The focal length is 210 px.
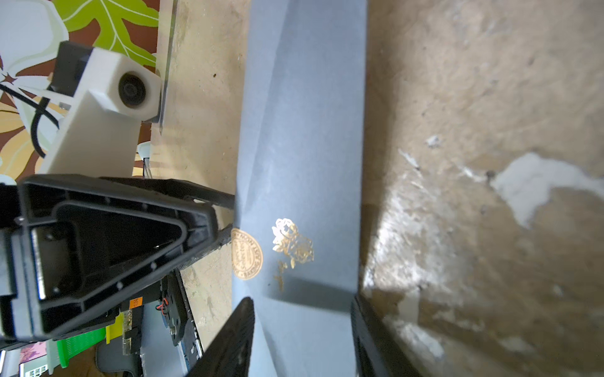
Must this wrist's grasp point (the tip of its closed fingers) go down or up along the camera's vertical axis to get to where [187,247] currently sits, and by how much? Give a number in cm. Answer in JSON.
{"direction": "up", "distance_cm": 2.5}

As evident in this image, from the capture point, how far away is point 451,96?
70 millimetres

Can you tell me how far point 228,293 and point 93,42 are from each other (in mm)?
491

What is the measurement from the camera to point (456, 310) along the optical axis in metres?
0.071

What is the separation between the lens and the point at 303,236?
0.321 feet

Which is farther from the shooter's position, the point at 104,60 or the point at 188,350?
the point at 188,350

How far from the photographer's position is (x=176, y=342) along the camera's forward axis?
31.2 centimetres

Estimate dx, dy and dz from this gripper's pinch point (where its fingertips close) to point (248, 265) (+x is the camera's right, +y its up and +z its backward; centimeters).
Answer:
(-2.8, 1.2, -1.9)

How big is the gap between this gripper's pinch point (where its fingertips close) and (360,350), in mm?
28

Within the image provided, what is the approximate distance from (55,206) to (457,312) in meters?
0.160

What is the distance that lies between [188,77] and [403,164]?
282 millimetres

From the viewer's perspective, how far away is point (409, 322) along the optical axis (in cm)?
8.1

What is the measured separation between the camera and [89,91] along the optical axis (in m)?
0.121

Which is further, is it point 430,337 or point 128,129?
point 128,129

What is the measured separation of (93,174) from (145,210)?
71 mm

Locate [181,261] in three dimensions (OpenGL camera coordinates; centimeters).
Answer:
(-5.5, -3.2, -9.8)

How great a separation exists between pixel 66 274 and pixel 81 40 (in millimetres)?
484

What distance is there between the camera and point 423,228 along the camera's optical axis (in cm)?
7.7

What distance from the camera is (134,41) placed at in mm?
411

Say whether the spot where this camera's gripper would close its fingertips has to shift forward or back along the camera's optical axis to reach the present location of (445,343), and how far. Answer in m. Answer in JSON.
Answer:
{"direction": "back", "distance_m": 0.022}

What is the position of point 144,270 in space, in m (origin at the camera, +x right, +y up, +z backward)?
(-0.071, -0.035, -0.097)

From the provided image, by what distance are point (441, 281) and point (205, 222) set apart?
0.316ft

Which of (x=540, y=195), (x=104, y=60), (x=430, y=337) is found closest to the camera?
(x=540, y=195)

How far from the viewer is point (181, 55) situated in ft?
0.936

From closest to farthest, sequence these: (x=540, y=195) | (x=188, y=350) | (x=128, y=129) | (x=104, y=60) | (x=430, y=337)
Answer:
(x=540, y=195) → (x=430, y=337) → (x=104, y=60) → (x=128, y=129) → (x=188, y=350)

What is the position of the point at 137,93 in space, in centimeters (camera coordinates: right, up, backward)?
(-10.8, 5.9, -14.0)
